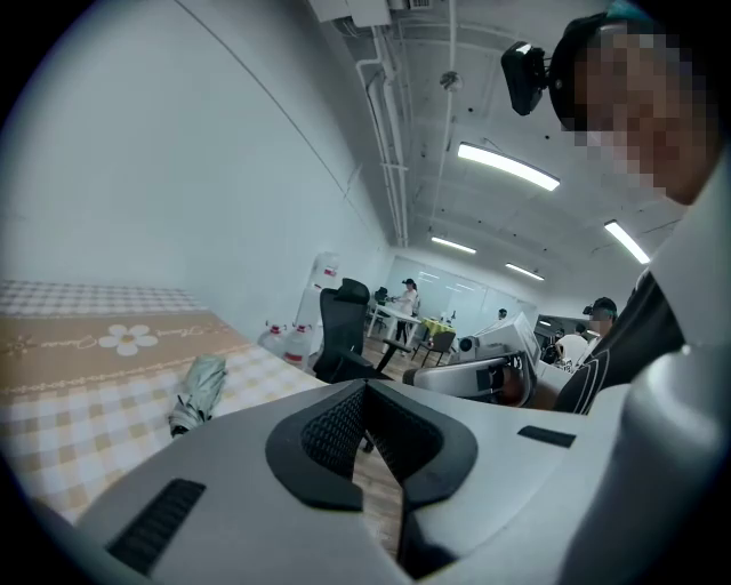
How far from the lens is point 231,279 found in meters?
1.059

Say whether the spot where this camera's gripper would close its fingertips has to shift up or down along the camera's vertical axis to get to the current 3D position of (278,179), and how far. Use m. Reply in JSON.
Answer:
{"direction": "up", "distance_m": 0.954}

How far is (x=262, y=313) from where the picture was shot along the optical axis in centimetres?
145.3

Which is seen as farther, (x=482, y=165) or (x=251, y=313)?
(x=482, y=165)

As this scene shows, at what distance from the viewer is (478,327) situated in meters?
4.387

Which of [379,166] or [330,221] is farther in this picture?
[379,166]

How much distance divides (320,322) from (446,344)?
1998mm

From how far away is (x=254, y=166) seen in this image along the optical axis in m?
0.897

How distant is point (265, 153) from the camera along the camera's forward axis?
92.4cm

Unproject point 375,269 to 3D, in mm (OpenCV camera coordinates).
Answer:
(264, -637, 4451)

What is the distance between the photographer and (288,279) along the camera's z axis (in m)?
1.674

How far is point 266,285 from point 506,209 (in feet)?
15.209

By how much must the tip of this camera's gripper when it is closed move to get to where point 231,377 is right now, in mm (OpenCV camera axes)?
(-357, 167, 247)

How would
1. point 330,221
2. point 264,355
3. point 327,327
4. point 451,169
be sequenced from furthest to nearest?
point 451,169, point 330,221, point 327,327, point 264,355

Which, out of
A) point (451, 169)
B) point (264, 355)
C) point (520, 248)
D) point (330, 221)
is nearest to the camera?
point (264, 355)

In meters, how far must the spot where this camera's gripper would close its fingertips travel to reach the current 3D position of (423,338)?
4.717

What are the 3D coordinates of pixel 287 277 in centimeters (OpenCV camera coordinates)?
(-78.6, -16.5, 164.7)

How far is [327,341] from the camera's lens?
1109 millimetres

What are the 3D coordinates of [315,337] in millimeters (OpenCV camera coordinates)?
(-607, 546, 2041)

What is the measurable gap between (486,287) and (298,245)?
500.2cm

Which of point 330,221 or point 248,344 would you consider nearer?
point 248,344

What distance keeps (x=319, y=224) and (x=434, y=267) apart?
3901 mm

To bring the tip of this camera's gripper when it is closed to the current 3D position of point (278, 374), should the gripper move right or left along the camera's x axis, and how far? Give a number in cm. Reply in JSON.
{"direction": "left", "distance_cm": 27.0}

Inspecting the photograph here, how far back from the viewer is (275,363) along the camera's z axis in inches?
19.85

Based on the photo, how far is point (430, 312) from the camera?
4758 mm

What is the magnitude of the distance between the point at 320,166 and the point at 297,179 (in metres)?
0.374

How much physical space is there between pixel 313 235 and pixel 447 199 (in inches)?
137.67
